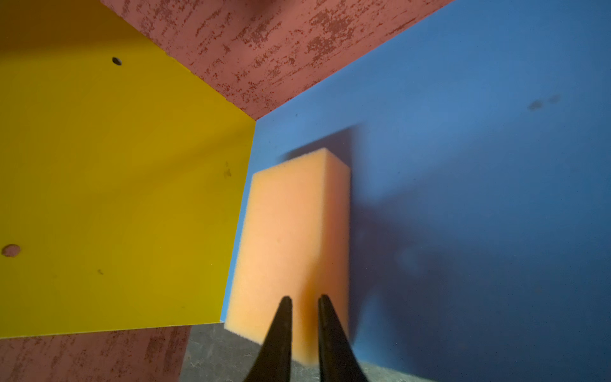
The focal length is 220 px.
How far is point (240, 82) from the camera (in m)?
0.38
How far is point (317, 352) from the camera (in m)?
0.09
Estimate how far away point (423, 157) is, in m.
0.12
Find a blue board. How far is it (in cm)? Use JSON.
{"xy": [472, 109], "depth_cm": 11.3}
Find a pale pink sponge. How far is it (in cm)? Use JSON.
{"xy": [293, 243], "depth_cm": 11.4}
